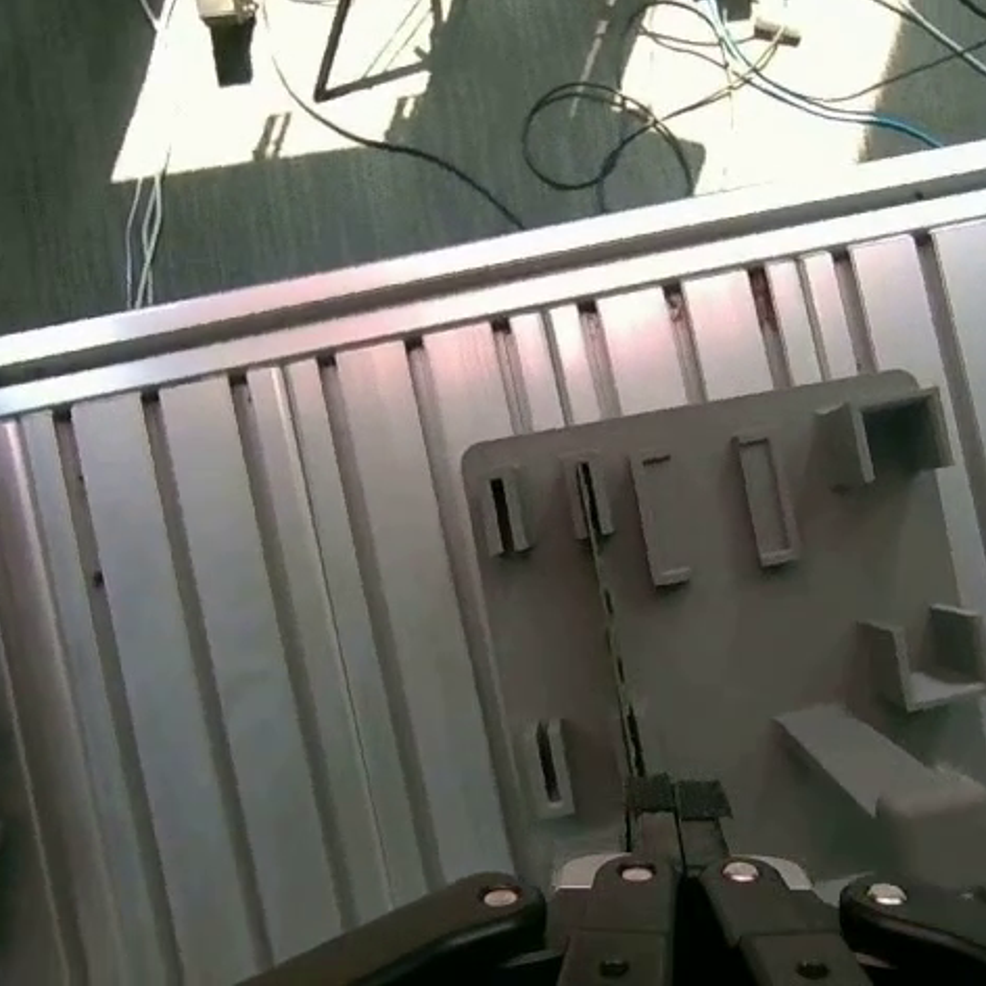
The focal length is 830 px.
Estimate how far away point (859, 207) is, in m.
0.385
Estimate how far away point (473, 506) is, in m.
0.360
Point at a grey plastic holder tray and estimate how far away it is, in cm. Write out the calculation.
Location: (801, 650)
Opposite edges: (493, 695), (978, 622)
Apparent size = √((978 - 493)² + (695 - 622)²) = 490 px
Physical size ≈ 20.5 cm
Distance = focal length × physical size / apparent size = 830 × 20.5 / 490 = 34.7 cm
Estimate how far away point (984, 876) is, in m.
0.226
